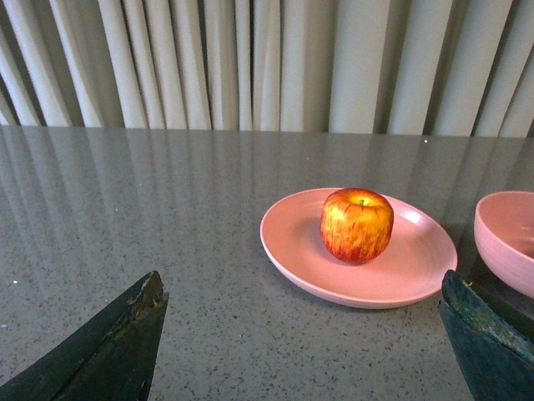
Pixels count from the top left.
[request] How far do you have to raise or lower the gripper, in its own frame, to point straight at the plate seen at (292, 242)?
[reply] 14.5 cm down
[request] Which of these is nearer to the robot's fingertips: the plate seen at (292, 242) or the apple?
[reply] the apple
